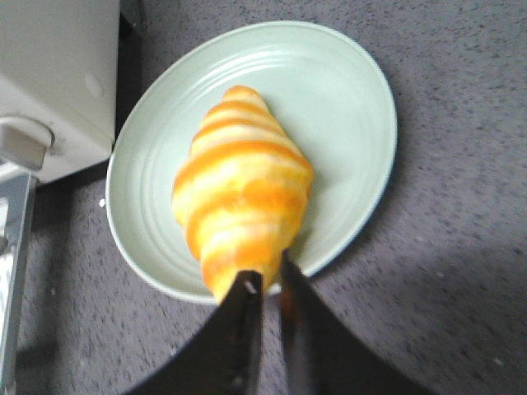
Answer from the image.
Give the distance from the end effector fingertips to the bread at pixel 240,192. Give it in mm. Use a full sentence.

The bread at pixel 240,192 sits 88 mm from the gripper's fingertips.

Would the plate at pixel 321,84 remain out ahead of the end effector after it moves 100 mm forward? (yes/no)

Yes.

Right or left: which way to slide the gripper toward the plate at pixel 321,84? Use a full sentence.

Relative to my fingers, the plate at pixel 321,84 is on my right.

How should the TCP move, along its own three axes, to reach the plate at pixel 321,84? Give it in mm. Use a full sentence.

In the tool frame, the offset from the fingertips to the plate at pixel 321,84 is 37 mm to the right, 40 mm up and 184 mm forward.

